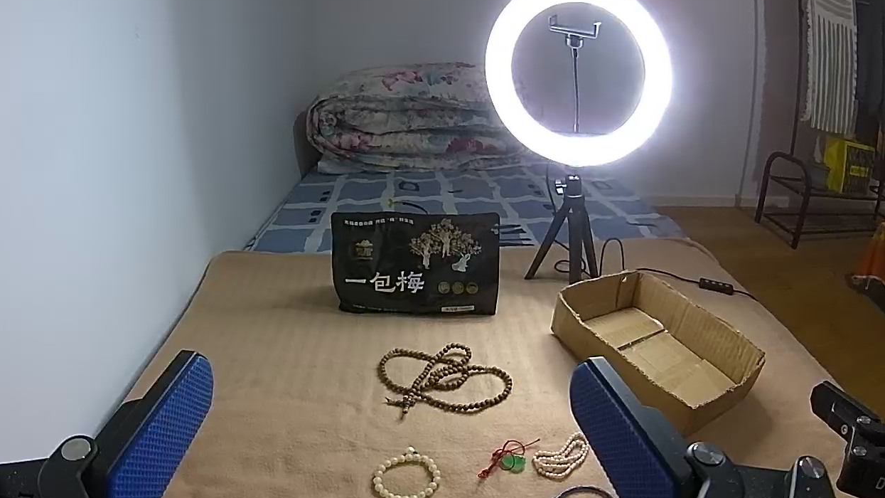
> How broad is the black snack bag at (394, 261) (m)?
0.14 m
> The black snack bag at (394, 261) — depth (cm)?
62 cm
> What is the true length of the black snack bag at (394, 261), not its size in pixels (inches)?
9 in
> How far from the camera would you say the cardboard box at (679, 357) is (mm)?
470 mm
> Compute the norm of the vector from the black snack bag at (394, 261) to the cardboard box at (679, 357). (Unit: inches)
17 in
